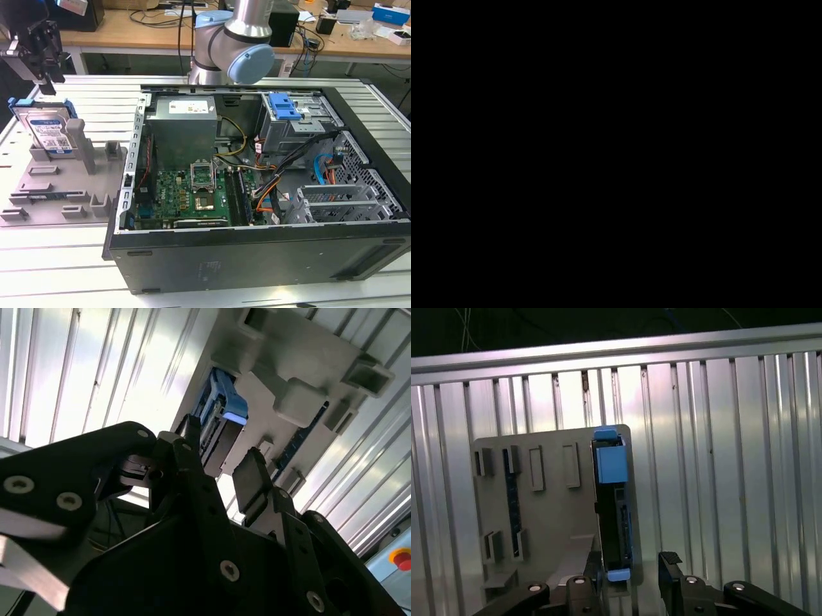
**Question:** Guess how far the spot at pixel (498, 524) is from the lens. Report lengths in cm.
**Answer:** 33.8

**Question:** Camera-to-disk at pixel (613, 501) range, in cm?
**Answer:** 18.9

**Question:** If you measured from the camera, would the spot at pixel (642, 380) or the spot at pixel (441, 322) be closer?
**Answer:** spot at pixel (642, 380)

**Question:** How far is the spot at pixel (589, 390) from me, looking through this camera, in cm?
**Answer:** 34.6

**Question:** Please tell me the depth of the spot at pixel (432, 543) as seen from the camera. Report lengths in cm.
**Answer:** 34.6

